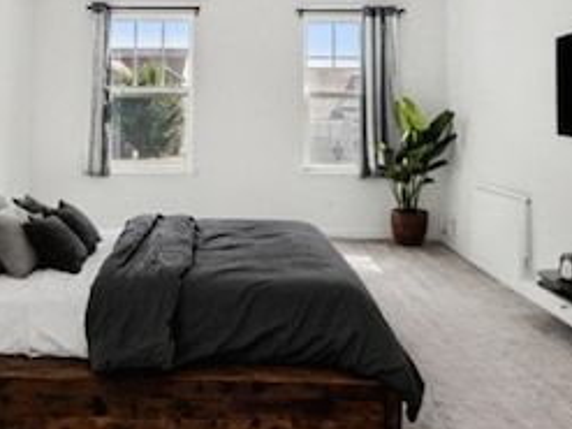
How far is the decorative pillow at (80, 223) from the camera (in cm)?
364.8
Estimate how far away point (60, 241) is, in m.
3.176
